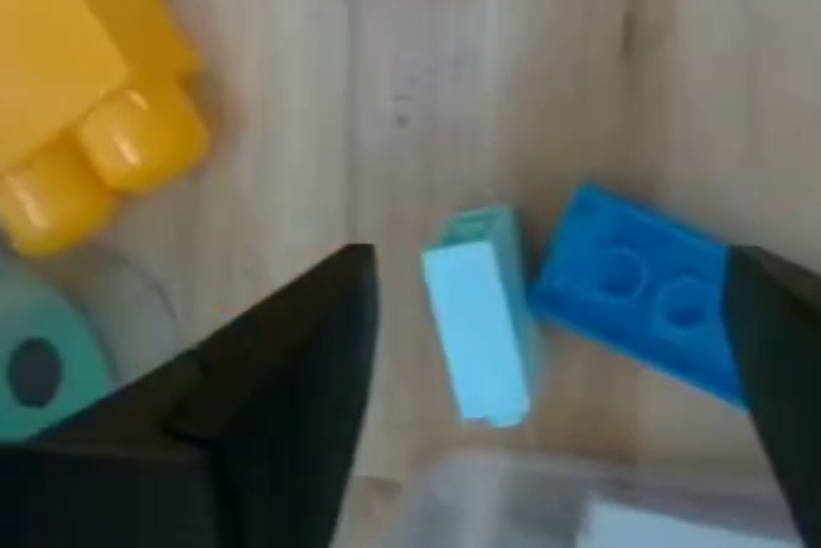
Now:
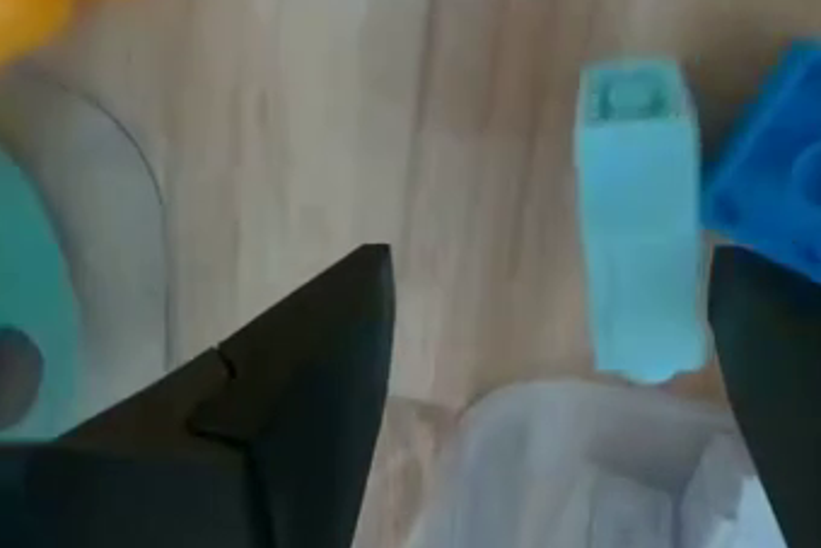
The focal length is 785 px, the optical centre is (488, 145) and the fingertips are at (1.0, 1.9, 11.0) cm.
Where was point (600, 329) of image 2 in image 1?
[461, 389]
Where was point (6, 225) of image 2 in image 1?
[73, 356]
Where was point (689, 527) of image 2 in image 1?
out of view
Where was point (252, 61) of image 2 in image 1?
[238, 229]
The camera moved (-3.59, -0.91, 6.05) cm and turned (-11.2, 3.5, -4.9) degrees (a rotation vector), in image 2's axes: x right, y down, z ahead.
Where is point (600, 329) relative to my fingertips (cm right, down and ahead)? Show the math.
Match in image 1: (461, 389)
Lens distortion: small
Without the rotation = (461, 389) rotated by (11.2, -3.5, 4.9) degrees = (401, 224)
Disparity in x = 401 - 600 = -199 px
Pixels from centre = 401 - 488 = -87 px
Depth = (focal length * move right - pixels from centre * move ahead) / disparity = (785 * (-3.59) - (-87) * 6.05) / (-199) = (-2818.15 - (-526.35)) / (-199) = -2291.8 / (-199) = 11.5 cm
Right of the camera = (x - centre x) * depth / focal length = (600 - 488) * 11.5 / 785 = 1.6 cm
Down from the camera = (y - centre y) * depth / focal length = (329 - 145) * 11.5 / 785 = 2.7 cm
Offset = (right, down, depth) - fingertips = (1.6, 2.7, 11.5) - (1.0, 1.9, 11.0) = (0.6, 0.8, 0.5) cm
Between the fingers? yes
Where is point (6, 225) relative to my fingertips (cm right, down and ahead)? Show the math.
Match in image 1: (73, 356)
Lens distortion: small
Without the rotation = (73, 356) rotated by (11.2, -3.5, 4.9) degrees = (12, 164)
Disparity in y = 164 - 225 = -61 px
Pixels from centre = 164 - 145 = 19 px
Depth = (focal length * move down - pixels from centre * move ahead) / disparity = (785 * (-0.91) - 19 * 6.05) / (-61) = (-714.35 - 114.95) / (-61) = -829.3 / (-61) = 13.6 cm
Right of the camera = (x - centre x) * depth / focal length = (6 - 488) * 13.6 / 785 = -8.4 cm
Down from the camera = (y - centre y) * depth / focal length = (225 - 145) * 13.6 / 785 = 1.4 cm
Offset = (right, down, depth) - fingertips = (-8.4, 1.4, 13.6) - (1.0, 1.9, 11.0) = (-9.4, -0.5, 2.6) cm
Between the fingers? no
